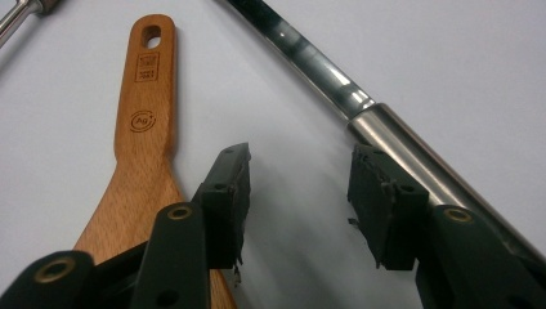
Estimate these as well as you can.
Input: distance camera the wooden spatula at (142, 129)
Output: 0.121m
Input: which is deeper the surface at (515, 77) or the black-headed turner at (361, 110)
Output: The surface at (515, 77)
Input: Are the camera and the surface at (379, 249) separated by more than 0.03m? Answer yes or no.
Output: Yes
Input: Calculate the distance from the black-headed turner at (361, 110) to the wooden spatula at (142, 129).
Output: 0.094m
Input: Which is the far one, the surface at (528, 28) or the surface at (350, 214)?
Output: The surface at (528, 28)
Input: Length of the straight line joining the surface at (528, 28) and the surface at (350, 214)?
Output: 0.171m
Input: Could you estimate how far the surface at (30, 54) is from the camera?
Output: 0.157m
